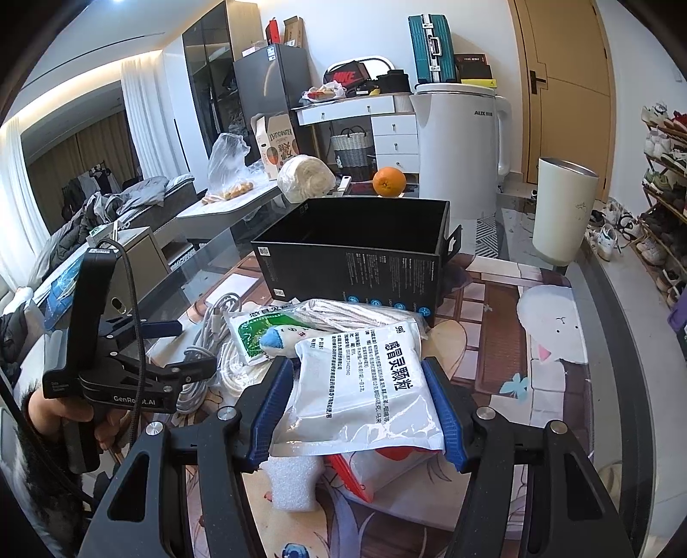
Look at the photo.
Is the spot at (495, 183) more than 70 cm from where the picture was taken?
No.
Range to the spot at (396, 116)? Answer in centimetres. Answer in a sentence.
The distance from the camera to the spot at (396, 116) is 157.2 cm.
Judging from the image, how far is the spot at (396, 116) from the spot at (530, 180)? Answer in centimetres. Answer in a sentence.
The vector from the spot at (396, 116) to the spot at (530, 180) has a length of 132.9 cm.
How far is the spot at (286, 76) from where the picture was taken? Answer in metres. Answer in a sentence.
The z-distance from the camera to the spot at (286, 76) is 1.582 m.
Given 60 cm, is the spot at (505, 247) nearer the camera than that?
Yes.
